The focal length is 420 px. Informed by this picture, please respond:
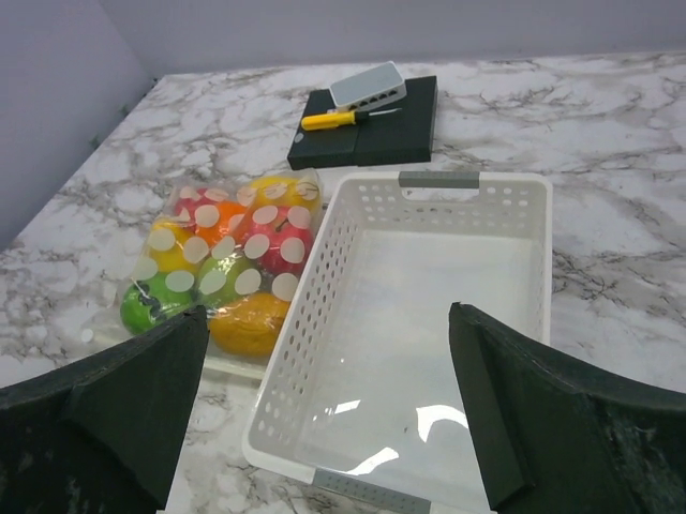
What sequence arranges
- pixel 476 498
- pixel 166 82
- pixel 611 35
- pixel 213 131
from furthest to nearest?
pixel 166 82
pixel 213 131
pixel 611 35
pixel 476 498

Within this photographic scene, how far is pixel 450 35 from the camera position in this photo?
25.71 inches

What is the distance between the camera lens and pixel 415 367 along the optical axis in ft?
1.293

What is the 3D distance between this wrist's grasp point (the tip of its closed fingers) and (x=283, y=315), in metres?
0.271

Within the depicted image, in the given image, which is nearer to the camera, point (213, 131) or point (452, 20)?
point (452, 20)

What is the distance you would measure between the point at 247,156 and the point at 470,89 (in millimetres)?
355

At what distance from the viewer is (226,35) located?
2.643 feet

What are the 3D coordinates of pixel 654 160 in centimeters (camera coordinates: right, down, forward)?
(34.3, -11.1, 46.2)

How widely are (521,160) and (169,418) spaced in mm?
504

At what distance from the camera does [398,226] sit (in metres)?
0.486

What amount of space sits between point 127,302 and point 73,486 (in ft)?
1.315

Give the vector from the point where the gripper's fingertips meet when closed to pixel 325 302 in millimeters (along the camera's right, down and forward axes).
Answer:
(-15, 23, 275)

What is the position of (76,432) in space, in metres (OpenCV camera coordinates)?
(-0.050, 0.032, 0.076)

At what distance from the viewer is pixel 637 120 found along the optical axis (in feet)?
1.643

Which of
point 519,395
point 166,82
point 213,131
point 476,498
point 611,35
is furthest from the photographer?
point 166,82

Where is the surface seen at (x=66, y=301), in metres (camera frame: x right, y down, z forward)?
(-0.391, 0.058, 0.581)

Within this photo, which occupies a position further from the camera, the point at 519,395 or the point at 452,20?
the point at 452,20

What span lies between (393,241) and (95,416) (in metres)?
0.420

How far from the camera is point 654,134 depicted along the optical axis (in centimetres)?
48.1

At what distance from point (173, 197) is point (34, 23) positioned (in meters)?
0.532

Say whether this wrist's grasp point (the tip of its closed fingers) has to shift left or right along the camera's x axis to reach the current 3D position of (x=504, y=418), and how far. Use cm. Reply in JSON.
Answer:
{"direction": "right", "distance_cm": 4.3}

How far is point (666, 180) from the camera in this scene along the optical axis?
443mm

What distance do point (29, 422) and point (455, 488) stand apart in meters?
0.336

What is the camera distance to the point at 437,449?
350 mm

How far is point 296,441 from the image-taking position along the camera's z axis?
37.9cm

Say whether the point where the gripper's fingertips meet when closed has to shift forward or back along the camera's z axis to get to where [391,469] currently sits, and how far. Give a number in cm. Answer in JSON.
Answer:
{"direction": "forward", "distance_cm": 20.2}

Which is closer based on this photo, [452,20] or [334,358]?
[334,358]
